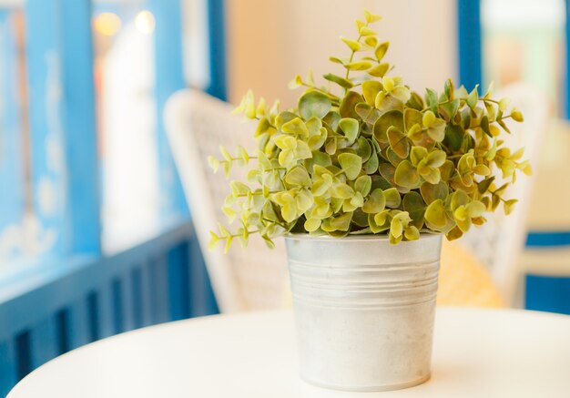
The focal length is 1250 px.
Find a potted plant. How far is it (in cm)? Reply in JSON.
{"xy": [368, 206], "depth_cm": 96.2}
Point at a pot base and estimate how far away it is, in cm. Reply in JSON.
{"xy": [369, 387], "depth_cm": 99.3}
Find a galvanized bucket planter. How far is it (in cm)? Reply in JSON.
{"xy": [364, 309], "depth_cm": 98.2}
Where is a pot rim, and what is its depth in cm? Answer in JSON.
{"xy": [358, 238], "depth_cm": 97.8}
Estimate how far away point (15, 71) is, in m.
1.678
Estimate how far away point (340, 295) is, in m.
0.984
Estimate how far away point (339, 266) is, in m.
0.984
